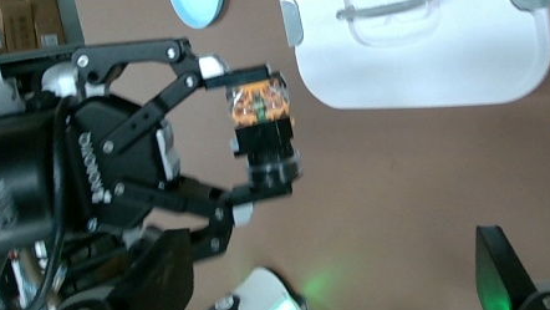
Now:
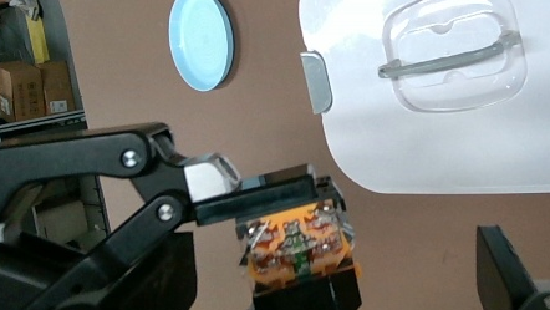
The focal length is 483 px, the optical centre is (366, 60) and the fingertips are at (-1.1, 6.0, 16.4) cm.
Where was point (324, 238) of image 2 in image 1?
[272, 100]
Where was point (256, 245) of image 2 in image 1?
[237, 102]
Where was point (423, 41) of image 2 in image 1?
out of view
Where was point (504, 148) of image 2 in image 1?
[423, 74]
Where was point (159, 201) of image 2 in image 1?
[186, 76]
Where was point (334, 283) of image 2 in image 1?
[278, 124]
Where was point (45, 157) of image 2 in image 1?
[127, 51]
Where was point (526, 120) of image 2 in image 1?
[438, 54]
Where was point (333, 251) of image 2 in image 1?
[277, 107]
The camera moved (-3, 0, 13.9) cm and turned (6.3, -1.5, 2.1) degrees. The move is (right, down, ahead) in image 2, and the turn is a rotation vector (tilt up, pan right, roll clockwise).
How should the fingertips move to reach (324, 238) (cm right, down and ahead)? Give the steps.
In image 1: (272, 100)
Lens distortion: small
With the camera's turn undone = (272, 100) rotated by (-6.3, 1.5, -2.1) degrees = (286, 157)
Disparity in y = 157 - 238 = -81 px
Pixels from centre = 157 - 60 = 97 px
Depth = (focal length * move down - pixels from centre * move ahead) / disparity = (483 * 0 - 97 * 13.9) / (-81) = (0 - 1348.3) / (-81) = -1348.3 / (-81) = 16.6 cm
Right of the camera = (x - centre x) * depth / focal length = (324 - 366) * 16.6 / 483 = -1.4 cm
Down from the camera = (y - centre y) * depth / focal length = (238 - 60) * 16.6 / 483 = 6.1 cm
Offset = (right, down, depth) - fingertips = (-1.4, 6.1, 16.6) - (-1.1, 6.0, 16.4) = (-0.3, 0.1, 0.2) cm
Between the fingers? yes
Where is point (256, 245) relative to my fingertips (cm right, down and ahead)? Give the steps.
In image 1: (237, 102)
Lens distortion: small
With the camera's turn undone = (237, 102) rotated by (-6.3, 1.5, -2.1) degrees = (251, 160)
Disparity in y = 160 - 245 = -85 px
Pixels from centre = 160 - 60 = 100 px
Depth = (focal length * move down - pixels from centre * move ahead) / disparity = (483 * 0 - 100 * 13.9) / (-85) = (0 - 1390) / (-85) = -1390 / (-85) = 16.4 cm
Right of the camera = (x - centre x) * depth / focal length = (256 - 366) * 16.4 / 483 = -3.7 cm
Down from the camera = (y - centre y) * depth / focal length = (245 - 60) * 16.4 / 483 = 6.3 cm
Offset = (right, down, depth) - fingertips = (-3.7, 6.3, 16.4) - (-1.1, 6.0, 16.4) = (-2.6, 0.3, 0.0) cm
Between the fingers? maybe
